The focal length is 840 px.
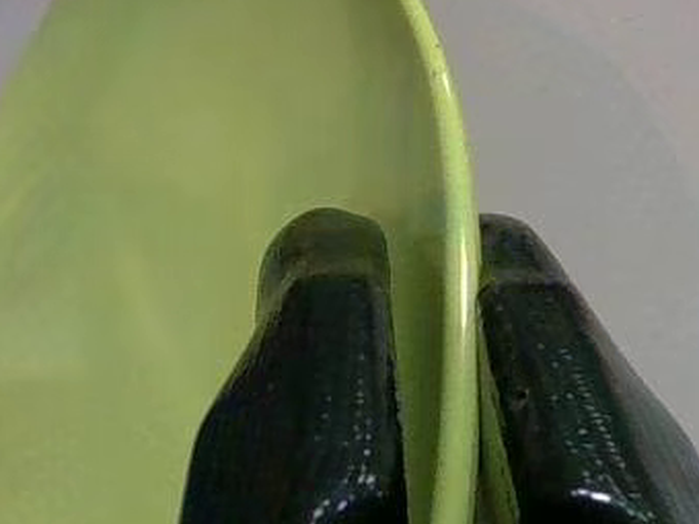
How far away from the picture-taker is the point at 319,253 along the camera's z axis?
7.9 centimetres

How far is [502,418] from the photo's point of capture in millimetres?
66

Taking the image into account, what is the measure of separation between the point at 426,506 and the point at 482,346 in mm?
14

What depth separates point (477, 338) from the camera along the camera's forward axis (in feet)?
0.24

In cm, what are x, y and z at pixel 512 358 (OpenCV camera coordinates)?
(1.3, 0.8, 6.8)

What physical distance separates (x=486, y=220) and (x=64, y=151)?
132mm

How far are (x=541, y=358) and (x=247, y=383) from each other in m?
0.02

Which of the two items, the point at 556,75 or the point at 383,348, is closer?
the point at 383,348

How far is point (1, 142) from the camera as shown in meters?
0.21

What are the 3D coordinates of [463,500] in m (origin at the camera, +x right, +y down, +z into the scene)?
(0.009, 0.019, 0.068)

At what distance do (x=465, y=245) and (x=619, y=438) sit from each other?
24 mm

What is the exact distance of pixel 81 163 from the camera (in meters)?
0.18

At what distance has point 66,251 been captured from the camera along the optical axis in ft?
0.58

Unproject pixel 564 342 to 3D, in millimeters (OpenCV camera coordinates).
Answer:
(18, 6, 68)

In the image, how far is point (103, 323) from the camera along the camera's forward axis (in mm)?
163

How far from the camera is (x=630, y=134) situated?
215 millimetres

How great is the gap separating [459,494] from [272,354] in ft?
0.06

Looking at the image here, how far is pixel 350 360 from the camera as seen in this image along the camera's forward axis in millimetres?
66

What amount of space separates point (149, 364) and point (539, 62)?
0.513 feet

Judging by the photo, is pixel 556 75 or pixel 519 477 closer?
pixel 519 477
